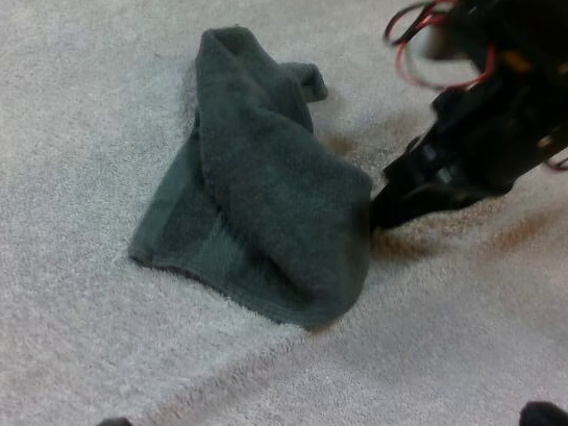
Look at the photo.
The z-distance from the camera to the surface at (161, 176) is 42.5 cm.
From the lens, the surface at (567, 123) is about 30.6 cm away.
The camera is separated from the surface at (339, 330) by 39.4 cm.
The surface at (20, 412) appears at a camera distance of 31.9 cm.
The surface at (7, 254) lies at roughly 36.4 cm from the camera.
From the surface at (339, 330) to the surface at (20, 412) it is 18.2 cm.
As the crow flies, the surface at (255, 255) to the surface at (7, 254) is 14.2 cm.
The straight-line distance between the surface at (204, 133) and the surface at (161, 176) is 4.5 cm.
